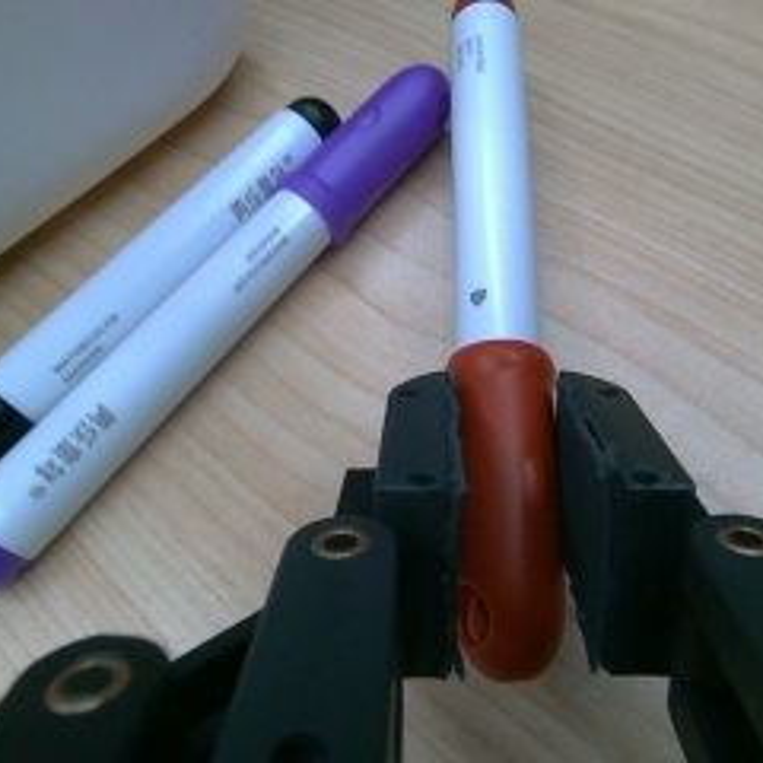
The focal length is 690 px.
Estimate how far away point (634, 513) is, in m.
0.070
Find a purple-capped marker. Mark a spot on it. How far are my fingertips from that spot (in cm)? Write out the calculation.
Where the fingertips would meet: pixel (501, 421), depth: about 11.2 cm
Purple-capped marker: pixel (14, 510), depth: about 11.3 cm
Ahead = object depth - fingertip depth = 11.3 - 11.2 = 0.1 cm
Right of the fingertips: about -8.0 cm
Down from the fingertips: about 1.5 cm
Straight-line distance = sqrt(ahead^2 + right^2 + down^2) = sqrt(0.1^2 + (-8.0)^2 + 1.5^2) = 8.1 cm
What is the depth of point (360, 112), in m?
0.149
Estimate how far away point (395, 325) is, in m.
0.140
